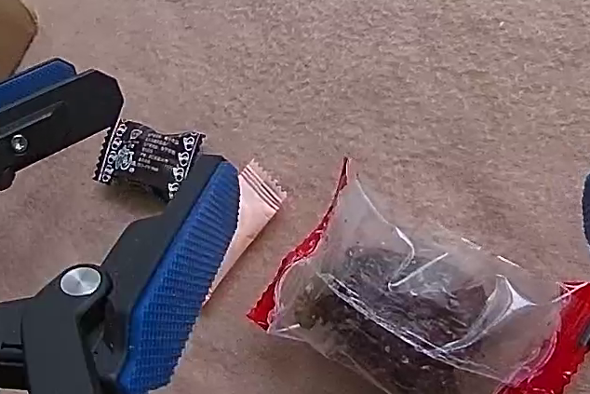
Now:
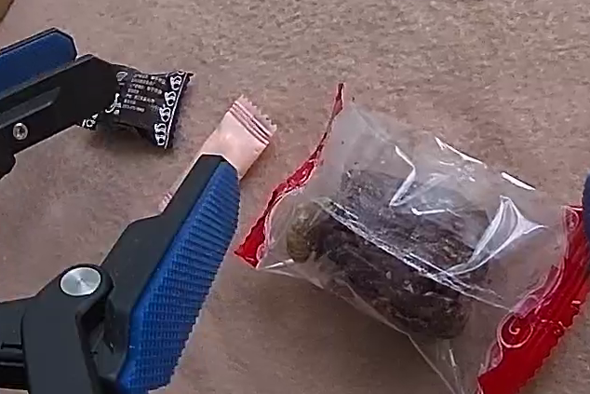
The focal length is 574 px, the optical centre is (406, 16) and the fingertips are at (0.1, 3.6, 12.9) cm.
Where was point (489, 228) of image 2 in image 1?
[485, 306]
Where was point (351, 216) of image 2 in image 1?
[352, 294]
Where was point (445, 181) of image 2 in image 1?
[443, 260]
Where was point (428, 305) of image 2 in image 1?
[424, 377]
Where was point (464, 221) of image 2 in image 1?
[460, 300]
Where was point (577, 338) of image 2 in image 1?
out of view
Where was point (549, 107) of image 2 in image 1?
[549, 182]
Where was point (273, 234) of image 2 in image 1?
[282, 301]
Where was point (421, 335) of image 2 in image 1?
out of view
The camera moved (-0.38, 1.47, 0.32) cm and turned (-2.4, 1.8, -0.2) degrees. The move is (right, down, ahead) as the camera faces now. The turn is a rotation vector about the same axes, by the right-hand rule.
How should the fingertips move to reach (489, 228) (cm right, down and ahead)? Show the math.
Match in image 1: (485, 306)
Lens distortion: too large to triangulate
Estimated depth ≈ 11.6 cm
Right of the camera ≈ 1.8 cm
Down from the camera ≈ 4.5 cm
From the fingertips = (right, down, depth) - fingertips = (1.8, 4.5, 11.6) - (0.1, 3.6, 12.9) = (1.7, 0.9, -1.3) cm
Is that point where the fingertips would close? yes
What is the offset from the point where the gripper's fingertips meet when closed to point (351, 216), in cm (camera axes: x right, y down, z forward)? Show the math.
Match in image 1: (352, 294)
Lens distortion: too large to triangulate
Estimated depth ≈ 12.4 cm
Right of the camera ≈ -1.2 cm
Down from the camera ≈ 4.5 cm
From the fingertips = (right, down, depth) - fingertips = (-1.2, 4.5, 12.4) - (0.1, 3.6, 12.9) = (-1.3, 0.9, -0.5) cm
Is that point where the fingertips would close? yes
